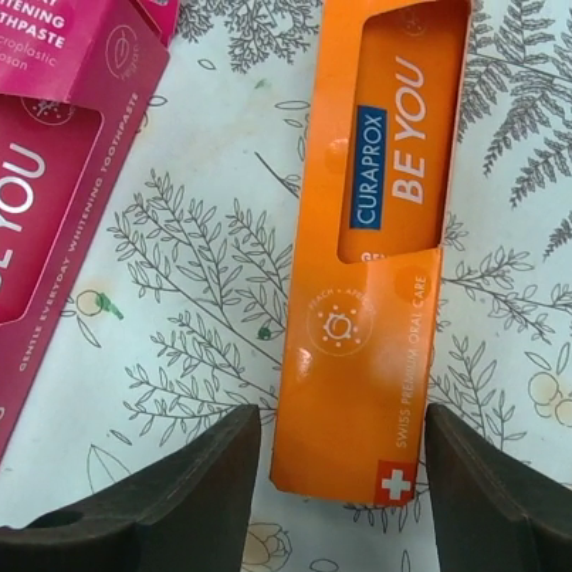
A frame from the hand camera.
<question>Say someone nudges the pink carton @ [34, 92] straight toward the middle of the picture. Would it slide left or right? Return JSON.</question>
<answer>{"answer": "right"}</answer>
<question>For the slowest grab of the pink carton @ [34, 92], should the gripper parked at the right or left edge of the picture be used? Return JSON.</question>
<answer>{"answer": "right"}</answer>
